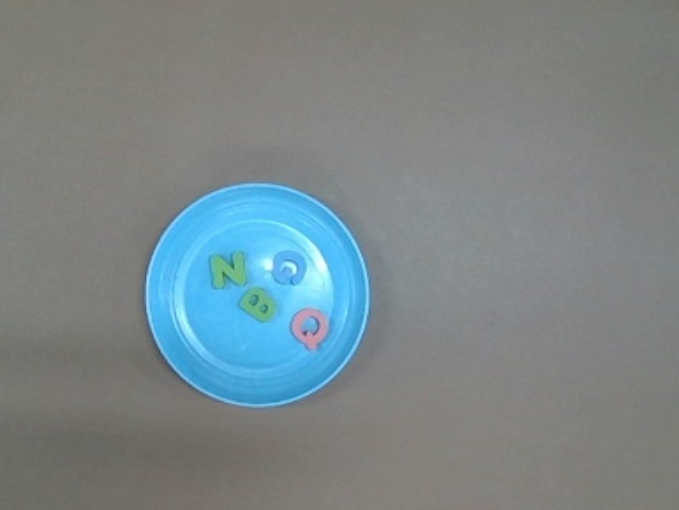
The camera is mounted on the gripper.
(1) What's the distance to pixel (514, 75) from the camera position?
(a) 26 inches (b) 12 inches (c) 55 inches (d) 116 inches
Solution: a
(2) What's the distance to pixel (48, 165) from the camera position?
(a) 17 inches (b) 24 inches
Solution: b
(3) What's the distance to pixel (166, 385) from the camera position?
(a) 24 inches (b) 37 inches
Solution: a
